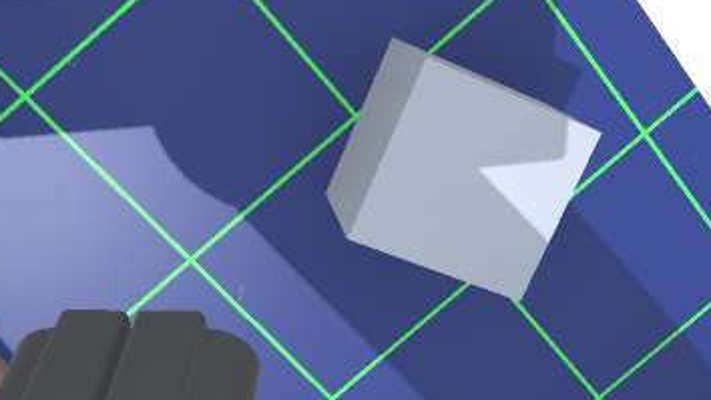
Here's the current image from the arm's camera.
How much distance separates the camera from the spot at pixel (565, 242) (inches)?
9.9 in
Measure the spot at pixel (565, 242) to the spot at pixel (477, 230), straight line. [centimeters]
5.3 cm
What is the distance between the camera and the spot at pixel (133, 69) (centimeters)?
22.2 cm
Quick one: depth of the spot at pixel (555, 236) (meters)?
0.250 m
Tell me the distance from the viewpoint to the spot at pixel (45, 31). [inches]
8.5 in
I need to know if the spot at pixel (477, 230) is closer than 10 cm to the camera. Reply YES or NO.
NO
